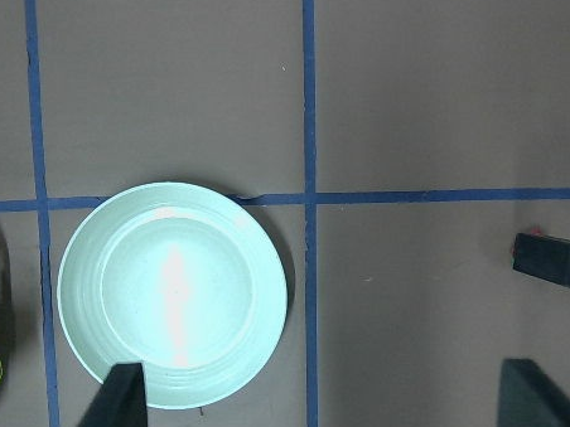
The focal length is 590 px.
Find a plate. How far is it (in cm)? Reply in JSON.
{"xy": [172, 277], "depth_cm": 52.2}
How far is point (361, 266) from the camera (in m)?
0.521
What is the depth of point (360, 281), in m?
0.523
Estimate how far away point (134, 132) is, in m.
0.514
